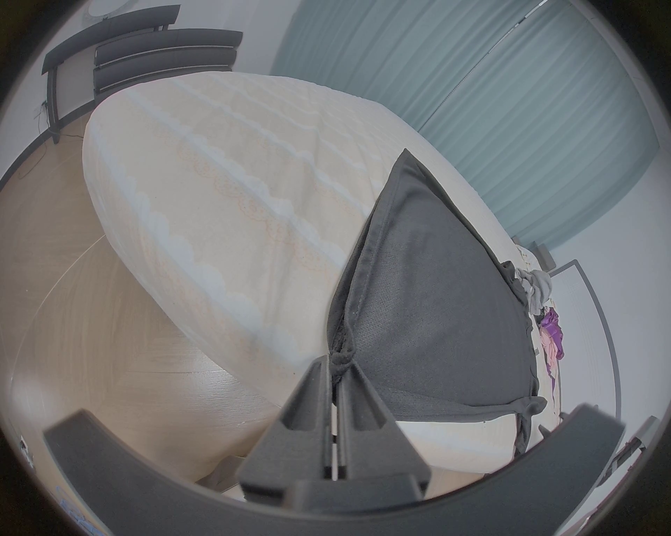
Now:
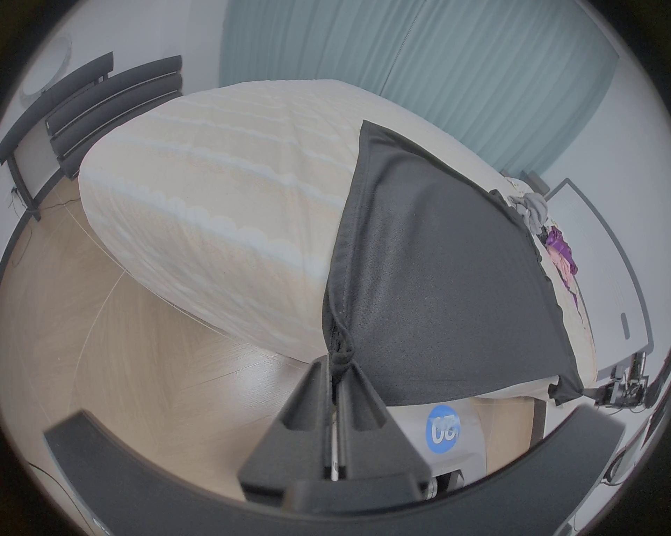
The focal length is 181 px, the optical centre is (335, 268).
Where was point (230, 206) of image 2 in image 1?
[196, 226]
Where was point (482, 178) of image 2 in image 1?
[495, 242]
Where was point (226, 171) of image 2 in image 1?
[212, 176]
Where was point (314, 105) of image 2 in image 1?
[349, 123]
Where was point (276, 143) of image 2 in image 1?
[288, 155]
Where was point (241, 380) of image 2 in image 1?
[191, 383]
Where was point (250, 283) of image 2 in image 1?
[198, 328]
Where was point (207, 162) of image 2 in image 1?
[197, 156]
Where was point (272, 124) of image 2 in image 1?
[294, 130]
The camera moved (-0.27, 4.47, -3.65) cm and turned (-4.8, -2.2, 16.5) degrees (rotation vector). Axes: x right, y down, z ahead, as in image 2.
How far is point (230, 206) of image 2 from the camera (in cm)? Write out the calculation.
In image 1: (196, 226)
Lens distortion: too large to triangulate
Estimated depth ≈ 14.0 cm
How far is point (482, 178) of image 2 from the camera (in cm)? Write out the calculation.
In image 1: (495, 242)
Lens distortion: too large to triangulate
Estimated depth ≈ 52.1 cm
